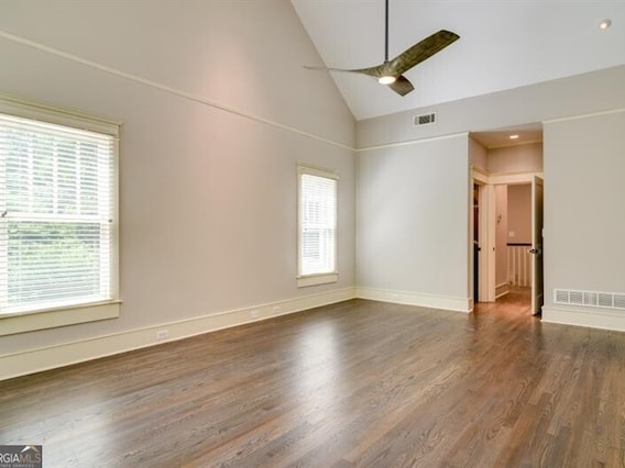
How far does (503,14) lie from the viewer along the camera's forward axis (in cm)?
473

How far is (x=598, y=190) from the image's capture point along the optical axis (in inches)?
192

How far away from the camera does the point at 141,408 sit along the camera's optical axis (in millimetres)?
2724

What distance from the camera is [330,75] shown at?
673cm

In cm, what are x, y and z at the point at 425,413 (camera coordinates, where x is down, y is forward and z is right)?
(130, 258, 82)

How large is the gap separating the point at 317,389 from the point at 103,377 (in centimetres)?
194

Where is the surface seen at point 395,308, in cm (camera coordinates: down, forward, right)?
(131, 630, 147)

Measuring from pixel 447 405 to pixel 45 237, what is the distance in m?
3.81

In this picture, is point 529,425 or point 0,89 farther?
point 0,89

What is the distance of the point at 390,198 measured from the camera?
689cm

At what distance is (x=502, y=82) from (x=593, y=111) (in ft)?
4.33

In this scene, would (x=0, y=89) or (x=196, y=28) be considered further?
(x=196, y=28)

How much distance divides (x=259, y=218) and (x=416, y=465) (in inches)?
159

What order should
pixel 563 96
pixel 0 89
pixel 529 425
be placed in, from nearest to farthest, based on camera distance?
pixel 529 425
pixel 0 89
pixel 563 96

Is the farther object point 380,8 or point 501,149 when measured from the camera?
point 501,149

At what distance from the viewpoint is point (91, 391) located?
302 cm

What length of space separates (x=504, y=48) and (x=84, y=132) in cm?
551

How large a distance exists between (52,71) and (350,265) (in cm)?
542

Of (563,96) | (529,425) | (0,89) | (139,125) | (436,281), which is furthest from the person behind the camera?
(436,281)

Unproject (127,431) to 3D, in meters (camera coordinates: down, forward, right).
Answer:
(1.29, 2.40, -1.21)

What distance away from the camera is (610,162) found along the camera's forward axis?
479cm

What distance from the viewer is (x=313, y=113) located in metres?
6.39

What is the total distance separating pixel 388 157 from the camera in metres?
6.90
